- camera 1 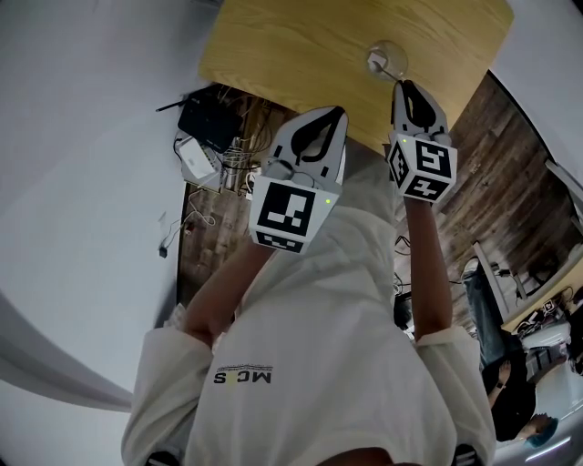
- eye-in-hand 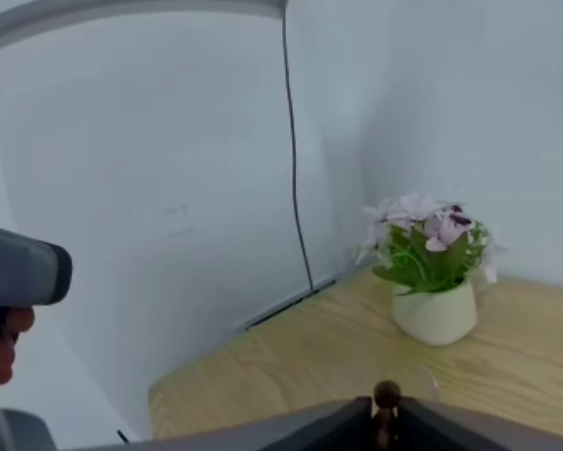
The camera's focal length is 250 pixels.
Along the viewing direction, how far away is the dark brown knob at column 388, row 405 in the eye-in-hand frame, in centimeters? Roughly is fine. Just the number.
8

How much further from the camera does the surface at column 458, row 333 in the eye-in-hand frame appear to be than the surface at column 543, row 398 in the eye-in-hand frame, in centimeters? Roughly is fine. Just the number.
13

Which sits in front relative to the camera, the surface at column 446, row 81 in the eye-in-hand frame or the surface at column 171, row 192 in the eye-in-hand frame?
surface at column 446, row 81 in the eye-in-hand frame

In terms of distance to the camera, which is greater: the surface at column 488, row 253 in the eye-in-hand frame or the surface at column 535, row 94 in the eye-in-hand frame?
surface at column 535, row 94 in the eye-in-hand frame

